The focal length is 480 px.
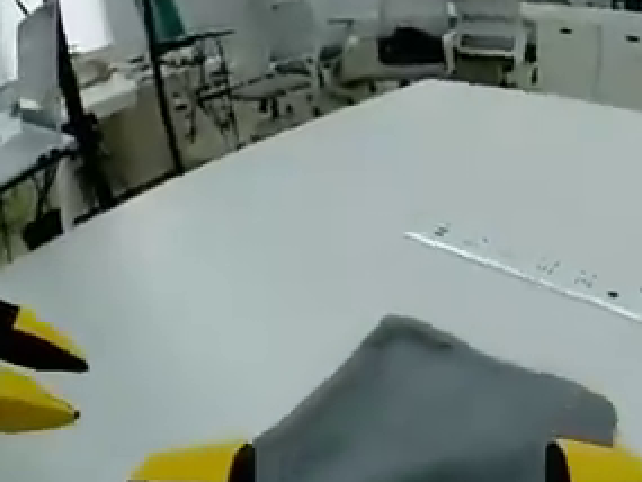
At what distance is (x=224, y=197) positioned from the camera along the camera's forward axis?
0.694m

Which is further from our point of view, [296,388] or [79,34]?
[79,34]

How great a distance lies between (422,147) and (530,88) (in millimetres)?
2283

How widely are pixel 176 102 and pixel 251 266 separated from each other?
1987 millimetres

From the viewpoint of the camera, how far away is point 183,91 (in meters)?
2.254

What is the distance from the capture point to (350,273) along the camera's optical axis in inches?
18.62

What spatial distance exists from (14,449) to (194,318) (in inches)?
8.79

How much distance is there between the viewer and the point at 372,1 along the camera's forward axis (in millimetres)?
4378

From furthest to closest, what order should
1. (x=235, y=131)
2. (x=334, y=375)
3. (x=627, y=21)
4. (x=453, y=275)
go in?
(x=235, y=131) > (x=627, y=21) > (x=453, y=275) > (x=334, y=375)

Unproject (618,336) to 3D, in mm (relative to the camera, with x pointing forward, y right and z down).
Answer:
(322, 235, 79)

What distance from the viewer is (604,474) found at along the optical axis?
75mm

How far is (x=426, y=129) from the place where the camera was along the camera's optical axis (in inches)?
32.01

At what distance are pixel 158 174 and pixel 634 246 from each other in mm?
3119

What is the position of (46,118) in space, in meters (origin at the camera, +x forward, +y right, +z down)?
(0.734, -0.500, -0.213)

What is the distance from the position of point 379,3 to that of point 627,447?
9.922 ft

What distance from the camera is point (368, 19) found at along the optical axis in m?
3.345

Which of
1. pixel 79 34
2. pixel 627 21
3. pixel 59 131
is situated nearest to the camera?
pixel 59 131

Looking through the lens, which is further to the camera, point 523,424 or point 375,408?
point 375,408

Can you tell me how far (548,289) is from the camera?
1.291ft

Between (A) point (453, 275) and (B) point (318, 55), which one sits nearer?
(A) point (453, 275)

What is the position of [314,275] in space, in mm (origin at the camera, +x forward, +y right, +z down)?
(478, -7, 35)

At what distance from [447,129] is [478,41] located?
217.6 cm

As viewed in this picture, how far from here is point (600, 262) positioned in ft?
1.333
